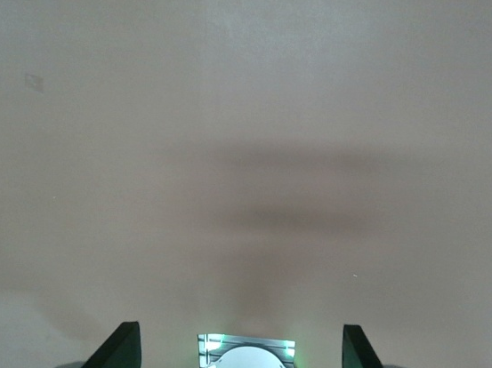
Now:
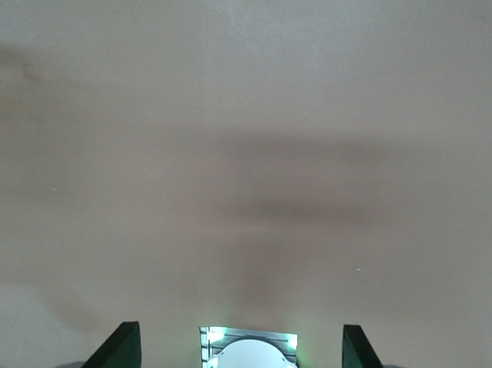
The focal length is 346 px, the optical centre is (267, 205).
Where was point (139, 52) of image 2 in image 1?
[139, 63]
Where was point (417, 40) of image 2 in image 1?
[409, 52]
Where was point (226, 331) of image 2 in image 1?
[224, 338]
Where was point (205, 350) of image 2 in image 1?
[202, 358]
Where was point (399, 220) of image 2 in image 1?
[394, 226]
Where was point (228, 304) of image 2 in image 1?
[225, 311]
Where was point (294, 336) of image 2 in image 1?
[292, 343]
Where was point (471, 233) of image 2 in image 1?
[465, 239]
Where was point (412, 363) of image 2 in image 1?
out of view
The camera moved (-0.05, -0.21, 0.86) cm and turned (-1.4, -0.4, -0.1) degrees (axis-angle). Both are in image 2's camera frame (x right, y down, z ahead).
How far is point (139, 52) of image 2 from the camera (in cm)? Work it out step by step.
Same point in image 1: (139, 63)
Lens distortion: small
With the camera's turn undone = (139, 63) rotated by (1.4, 0.4, 0.1) degrees = (141, 53)
Disparity in x = 141 - 139 = 2 px, too small to triangulate
Depth: about 50.5 cm
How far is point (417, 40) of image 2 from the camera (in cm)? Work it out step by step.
Same point in image 1: (409, 52)
Lens distortion: small
With the camera's turn undone = (409, 52) rotated by (1.4, 0.4, 0.1) degrees = (414, 42)
Disparity in x = 414 - 417 = -3 px, too small to triangulate
Depth: about 46.8 cm
